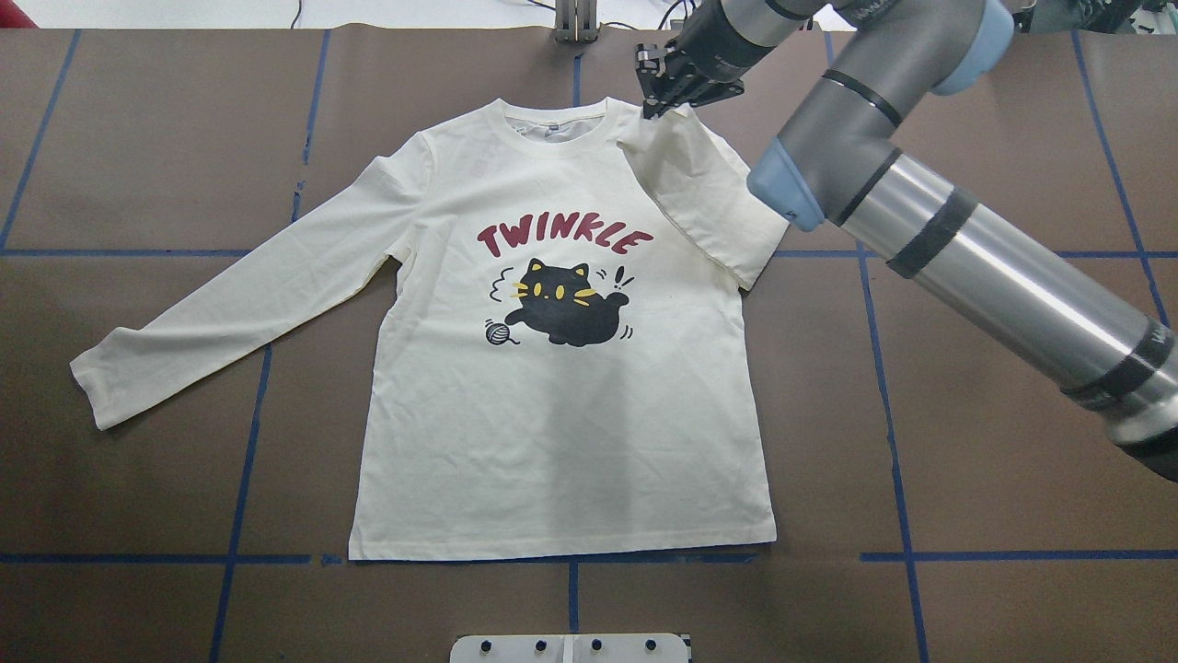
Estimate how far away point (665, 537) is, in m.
0.76
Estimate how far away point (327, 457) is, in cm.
79.3
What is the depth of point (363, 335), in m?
0.85
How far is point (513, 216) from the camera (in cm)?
91.5
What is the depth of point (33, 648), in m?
0.71
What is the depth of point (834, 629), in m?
0.73
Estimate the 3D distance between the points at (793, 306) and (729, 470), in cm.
24.5
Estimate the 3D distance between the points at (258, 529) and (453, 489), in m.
0.23
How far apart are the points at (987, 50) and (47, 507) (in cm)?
106.8
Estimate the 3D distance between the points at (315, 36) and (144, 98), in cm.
27.1
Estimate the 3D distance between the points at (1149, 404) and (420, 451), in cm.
70.4
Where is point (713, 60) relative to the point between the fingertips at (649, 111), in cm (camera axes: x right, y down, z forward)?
4.4, 0.4, -14.8
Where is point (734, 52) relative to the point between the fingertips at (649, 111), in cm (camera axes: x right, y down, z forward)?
6.0, 0.4, -16.4
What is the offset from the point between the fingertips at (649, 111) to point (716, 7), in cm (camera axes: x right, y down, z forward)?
4.1, -2.7, -18.0
